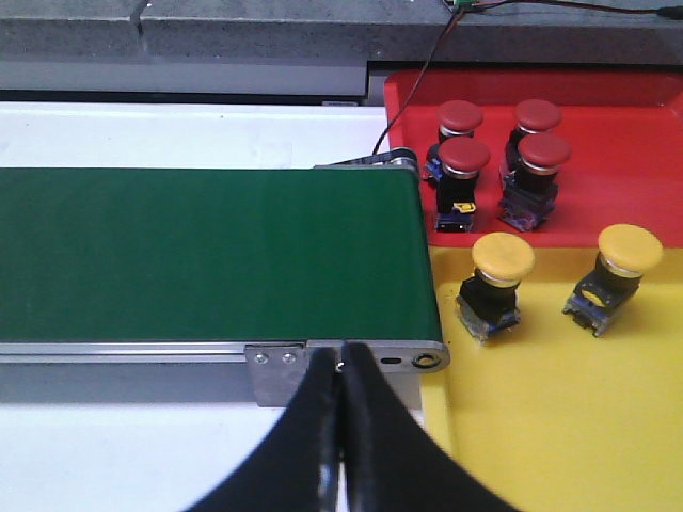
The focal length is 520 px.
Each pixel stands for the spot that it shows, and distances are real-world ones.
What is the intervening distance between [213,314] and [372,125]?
319mm

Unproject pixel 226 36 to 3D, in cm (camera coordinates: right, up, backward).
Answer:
(-10.7, 20.0, -51.1)

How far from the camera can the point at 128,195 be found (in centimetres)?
37.1

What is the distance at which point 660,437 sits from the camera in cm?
32.1

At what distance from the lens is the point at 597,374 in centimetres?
35.1

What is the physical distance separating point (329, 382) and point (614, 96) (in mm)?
579

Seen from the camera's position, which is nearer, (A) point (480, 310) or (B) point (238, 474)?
(B) point (238, 474)

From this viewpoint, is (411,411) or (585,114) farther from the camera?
(585,114)

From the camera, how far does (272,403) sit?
335 millimetres

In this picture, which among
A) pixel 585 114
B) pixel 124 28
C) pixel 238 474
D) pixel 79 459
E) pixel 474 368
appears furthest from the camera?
pixel 585 114

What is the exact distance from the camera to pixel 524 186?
414mm

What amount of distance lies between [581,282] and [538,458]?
12.0 cm

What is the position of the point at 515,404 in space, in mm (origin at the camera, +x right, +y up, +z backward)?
(113, -103, -337)

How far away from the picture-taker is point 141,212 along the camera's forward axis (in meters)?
0.36

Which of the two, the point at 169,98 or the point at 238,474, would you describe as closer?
the point at 238,474

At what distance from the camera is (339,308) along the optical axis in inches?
12.06

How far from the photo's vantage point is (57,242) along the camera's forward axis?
0.34 meters

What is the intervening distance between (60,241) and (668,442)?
1.306ft

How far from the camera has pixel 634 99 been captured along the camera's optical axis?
1.841 ft

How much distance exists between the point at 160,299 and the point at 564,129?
0.43 m

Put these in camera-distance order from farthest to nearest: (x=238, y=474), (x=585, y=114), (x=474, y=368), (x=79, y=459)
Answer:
(x=585, y=114) → (x=474, y=368) → (x=79, y=459) → (x=238, y=474)

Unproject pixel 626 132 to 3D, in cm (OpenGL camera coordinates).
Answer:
(29.4, 11.3, -53.9)

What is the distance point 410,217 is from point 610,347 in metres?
0.17
